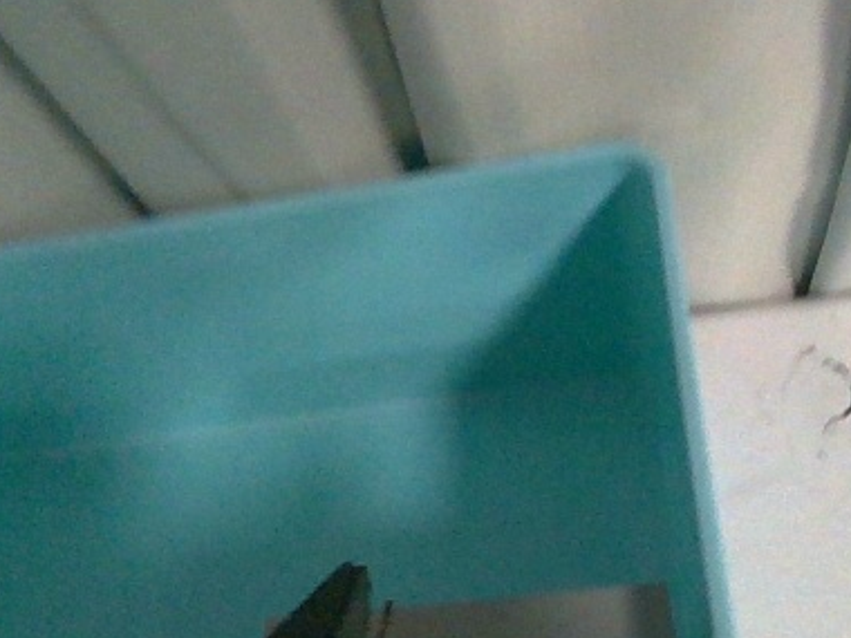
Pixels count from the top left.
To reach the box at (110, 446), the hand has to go left.
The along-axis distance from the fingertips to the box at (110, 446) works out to 202 millimeters.
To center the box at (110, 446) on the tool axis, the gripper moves 173 millimeters left and 124 millimeters down.
